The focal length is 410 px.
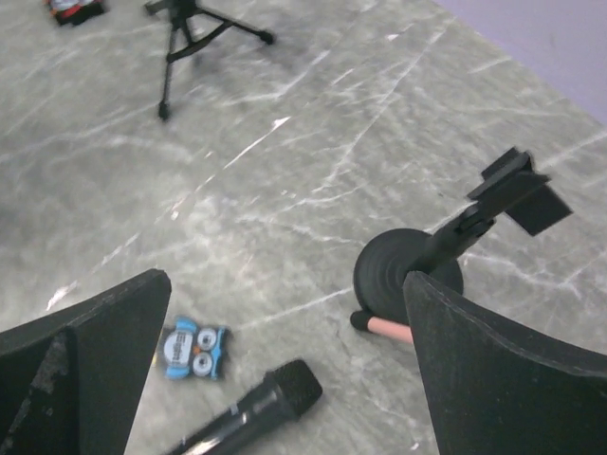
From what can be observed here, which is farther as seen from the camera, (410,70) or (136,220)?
(410,70)

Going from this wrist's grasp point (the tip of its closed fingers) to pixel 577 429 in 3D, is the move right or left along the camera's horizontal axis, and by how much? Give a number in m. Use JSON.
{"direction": "right", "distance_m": 0.045}

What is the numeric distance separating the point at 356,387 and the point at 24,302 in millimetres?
342

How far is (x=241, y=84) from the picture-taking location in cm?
50.6

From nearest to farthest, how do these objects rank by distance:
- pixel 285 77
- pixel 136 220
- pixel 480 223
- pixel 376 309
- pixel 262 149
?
pixel 480 223
pixel 376 309
pixel 136 220
pixel 262 149
pixel 285 77

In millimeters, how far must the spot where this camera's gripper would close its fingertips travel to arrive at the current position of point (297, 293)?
275

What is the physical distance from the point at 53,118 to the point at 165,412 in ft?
1.19

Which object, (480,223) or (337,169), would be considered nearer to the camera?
(480,223)

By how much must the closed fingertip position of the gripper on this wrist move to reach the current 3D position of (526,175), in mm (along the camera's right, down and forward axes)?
(127, -46, 71)

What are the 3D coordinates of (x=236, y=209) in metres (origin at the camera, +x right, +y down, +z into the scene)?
(-0.073, -0.020, 0.450)

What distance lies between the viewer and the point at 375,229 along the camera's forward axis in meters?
0.44

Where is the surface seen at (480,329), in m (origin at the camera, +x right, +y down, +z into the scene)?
(0.038, 0.022, 0.088)

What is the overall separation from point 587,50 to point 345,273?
1.215 feet

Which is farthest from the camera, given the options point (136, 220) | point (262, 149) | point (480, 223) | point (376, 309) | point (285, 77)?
point (285, 77)

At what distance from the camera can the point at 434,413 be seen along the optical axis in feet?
0.38

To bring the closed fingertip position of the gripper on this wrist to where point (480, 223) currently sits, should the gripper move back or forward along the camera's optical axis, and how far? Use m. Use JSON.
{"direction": "forward", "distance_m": 0.101}

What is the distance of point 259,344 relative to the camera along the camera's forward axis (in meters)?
0.40

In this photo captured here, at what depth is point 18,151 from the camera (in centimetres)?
47.0

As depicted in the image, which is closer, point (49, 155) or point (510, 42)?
point (49, 155)

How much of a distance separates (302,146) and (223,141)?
0.301ft

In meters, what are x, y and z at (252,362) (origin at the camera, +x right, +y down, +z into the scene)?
(-0.049, 0.130, 0.396)

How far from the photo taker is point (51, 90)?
1.641 feet

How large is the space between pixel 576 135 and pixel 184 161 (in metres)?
0.46

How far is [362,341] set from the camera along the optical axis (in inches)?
15.91

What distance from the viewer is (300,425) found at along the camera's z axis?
1.239ft

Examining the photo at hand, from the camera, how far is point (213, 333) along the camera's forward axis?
0.39m

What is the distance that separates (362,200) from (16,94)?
44.2 cm
